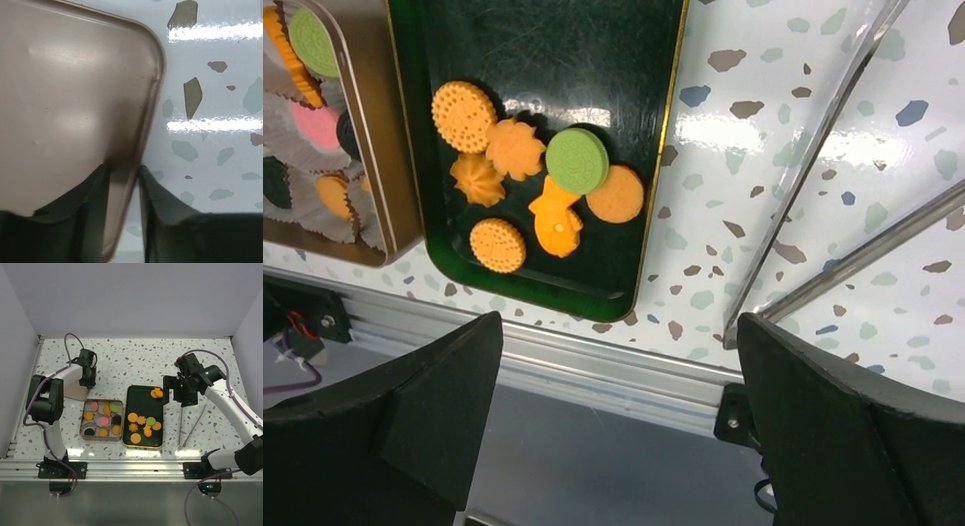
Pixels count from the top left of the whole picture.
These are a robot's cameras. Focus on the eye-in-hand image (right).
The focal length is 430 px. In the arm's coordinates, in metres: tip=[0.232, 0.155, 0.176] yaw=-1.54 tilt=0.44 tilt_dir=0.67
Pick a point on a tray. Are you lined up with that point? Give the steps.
Tray: pixel (581, 65)
Where the gripper would land: (688, 173)
Error right in the image ≈ -0.070 m
Error up in the image ≈ 0.065 m
Image right, in the arm's axes = (cos(yaw), sin(yaw)) = (cos(-1.54), sin(-1.54)) = (0.031, -1.000)
Image up, in the arm's axes = (-sin(yaw), cos(yaw)) = (1.000, 0.031)
Move = error right · image right + error up · image up = -0.070 · (0.031, -1.000) + 0.065 · (1.000, 0.031) = (0.063, 0.072) m
Target = tip + move = (0.232, 0.155) + (0.063, 0.072) = (0.295, 0.227) m
Length of the move = √(0.063² + 0.072²) = 0.096 m
Lined up (within 0.02 m)? 0.096 ≥ 0.02, so no
